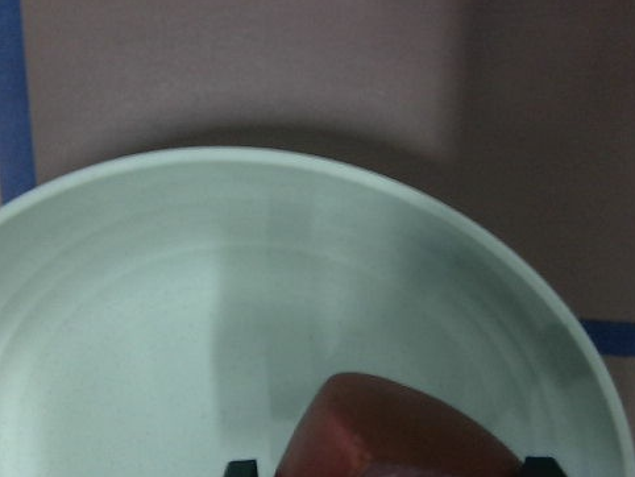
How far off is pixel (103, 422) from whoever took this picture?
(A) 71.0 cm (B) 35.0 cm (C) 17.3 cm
(C) 17.3 cm

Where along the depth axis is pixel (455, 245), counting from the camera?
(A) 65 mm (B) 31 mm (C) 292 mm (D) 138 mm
(D) 138 mm

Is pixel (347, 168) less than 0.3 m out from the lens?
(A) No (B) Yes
(B) Yes

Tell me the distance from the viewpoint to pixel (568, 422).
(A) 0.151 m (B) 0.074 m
(A) 0.151 m

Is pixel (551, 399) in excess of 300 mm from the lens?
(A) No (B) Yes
(A) No

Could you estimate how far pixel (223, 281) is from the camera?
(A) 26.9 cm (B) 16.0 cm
(B) 16.0 cm

